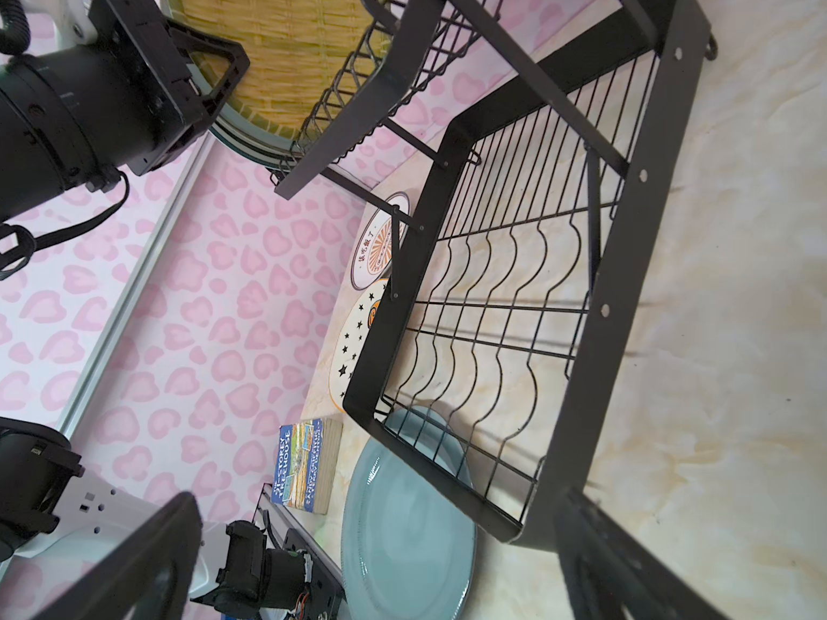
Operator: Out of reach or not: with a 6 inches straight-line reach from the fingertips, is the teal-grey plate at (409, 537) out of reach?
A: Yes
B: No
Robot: A: Yes
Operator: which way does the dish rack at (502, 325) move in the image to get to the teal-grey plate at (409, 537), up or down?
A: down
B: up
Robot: A: down
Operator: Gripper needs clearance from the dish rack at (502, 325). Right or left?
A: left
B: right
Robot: A: left
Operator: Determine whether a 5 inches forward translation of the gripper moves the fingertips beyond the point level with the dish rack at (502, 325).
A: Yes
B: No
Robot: B: No
